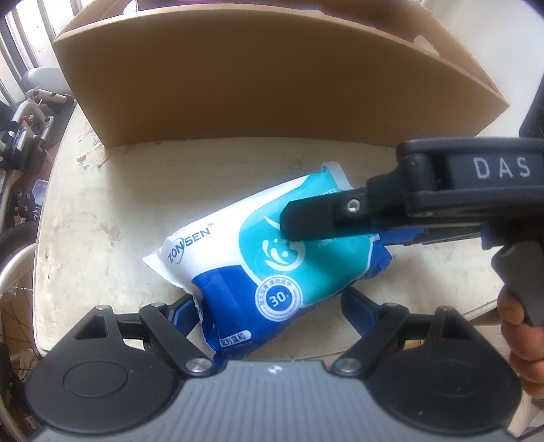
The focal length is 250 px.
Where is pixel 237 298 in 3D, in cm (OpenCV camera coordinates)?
(-1.7, 3.3, 11.2)

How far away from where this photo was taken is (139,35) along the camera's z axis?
88 mm

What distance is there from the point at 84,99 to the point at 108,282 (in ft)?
0.420

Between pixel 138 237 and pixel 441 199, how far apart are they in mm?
173

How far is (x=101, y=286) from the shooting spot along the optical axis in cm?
14.2

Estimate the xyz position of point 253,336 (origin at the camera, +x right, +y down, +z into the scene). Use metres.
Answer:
(-0.010, 0.051, 0.110)

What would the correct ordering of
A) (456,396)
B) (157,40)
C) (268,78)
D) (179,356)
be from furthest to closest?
(268,78)
(157,40)
(179,356)
(456,396)

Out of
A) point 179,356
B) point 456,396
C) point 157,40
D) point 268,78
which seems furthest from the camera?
point 268,78

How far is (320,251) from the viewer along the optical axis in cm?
12.1

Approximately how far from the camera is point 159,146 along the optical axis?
182 millimetres

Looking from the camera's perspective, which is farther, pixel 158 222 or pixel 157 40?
pixel 158 222

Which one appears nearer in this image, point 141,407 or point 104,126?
point 141,407

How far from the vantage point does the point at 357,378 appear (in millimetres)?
55

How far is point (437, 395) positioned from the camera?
0.040 m

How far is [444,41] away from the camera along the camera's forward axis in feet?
0.674

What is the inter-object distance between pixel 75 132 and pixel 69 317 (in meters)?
0.172

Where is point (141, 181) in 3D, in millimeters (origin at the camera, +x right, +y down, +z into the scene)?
(-101, -34, 170)

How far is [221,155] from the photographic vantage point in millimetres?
187

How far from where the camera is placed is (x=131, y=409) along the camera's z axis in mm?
37

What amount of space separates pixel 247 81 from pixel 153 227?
0.115 meters

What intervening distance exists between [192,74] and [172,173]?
77mm

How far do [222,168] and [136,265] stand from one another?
0.311ft
